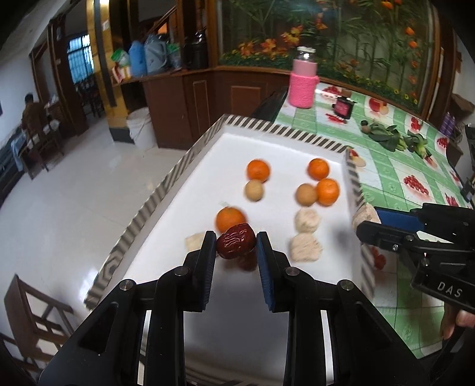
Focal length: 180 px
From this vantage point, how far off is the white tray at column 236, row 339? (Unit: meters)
0.115 meters
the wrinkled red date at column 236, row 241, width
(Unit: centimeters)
2.7 centimeters
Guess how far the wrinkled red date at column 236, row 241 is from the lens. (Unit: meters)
0.113 meters
